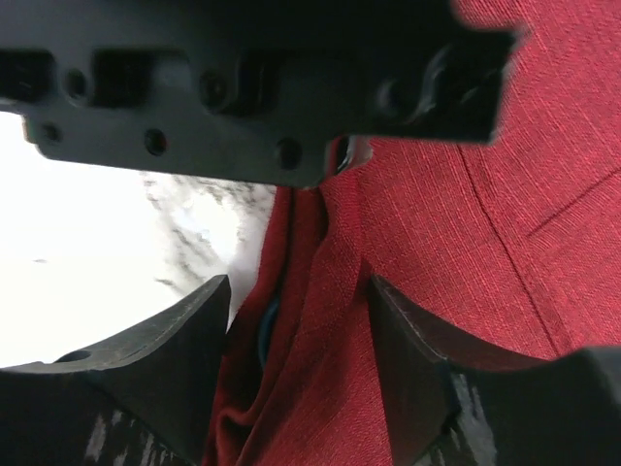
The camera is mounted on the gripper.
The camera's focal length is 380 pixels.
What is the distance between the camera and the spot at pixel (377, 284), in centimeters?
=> 13.1
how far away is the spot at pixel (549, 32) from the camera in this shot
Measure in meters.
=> 0.139
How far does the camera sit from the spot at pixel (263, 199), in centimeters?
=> 15.2
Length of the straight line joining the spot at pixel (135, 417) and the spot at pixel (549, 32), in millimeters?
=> 176
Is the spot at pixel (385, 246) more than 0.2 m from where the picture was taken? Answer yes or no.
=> No
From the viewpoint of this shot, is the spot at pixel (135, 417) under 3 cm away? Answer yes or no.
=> No
